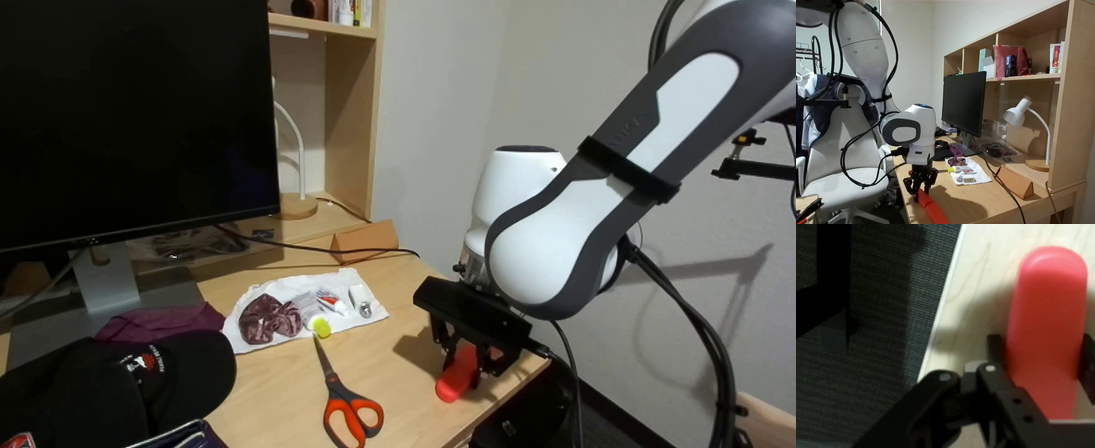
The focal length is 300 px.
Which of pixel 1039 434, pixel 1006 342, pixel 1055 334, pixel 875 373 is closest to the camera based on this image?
pixel 1039 434

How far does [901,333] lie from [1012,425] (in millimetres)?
986

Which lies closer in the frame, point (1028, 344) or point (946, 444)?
point (946, 444)

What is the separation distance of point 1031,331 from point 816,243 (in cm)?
88.8

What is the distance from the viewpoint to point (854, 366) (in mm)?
1113

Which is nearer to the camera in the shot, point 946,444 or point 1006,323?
point 946,444

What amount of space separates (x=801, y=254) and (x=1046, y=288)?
3.317ft

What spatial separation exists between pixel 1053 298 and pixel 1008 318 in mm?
30

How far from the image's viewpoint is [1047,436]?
7.7 centimetres

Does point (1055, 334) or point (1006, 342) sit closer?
point (1055, 334)

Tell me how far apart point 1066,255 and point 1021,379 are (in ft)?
0.216

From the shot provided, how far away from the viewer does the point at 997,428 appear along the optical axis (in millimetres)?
101

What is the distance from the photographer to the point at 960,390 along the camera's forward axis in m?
0.120

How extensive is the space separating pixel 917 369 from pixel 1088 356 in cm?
97.2

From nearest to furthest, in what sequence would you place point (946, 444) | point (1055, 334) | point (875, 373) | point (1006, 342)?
point (946, 444), point (1055, 334), point (1006, 342), point (875, 373)

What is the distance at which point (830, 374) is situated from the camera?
1.131 metres

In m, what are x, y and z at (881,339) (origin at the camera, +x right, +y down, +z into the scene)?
(-0.212, 0.011, 1.071)

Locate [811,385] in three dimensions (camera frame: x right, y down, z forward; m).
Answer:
(-0.464, 0.175, 1.153)

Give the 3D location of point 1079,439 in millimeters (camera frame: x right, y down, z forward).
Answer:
(39, 30, 86)

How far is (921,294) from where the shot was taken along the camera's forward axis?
1003 millimetres

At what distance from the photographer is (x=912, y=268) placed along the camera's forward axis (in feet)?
3.210

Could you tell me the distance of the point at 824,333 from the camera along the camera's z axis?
999 millimetres

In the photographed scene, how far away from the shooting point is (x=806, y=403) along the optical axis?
118.0 centimetres
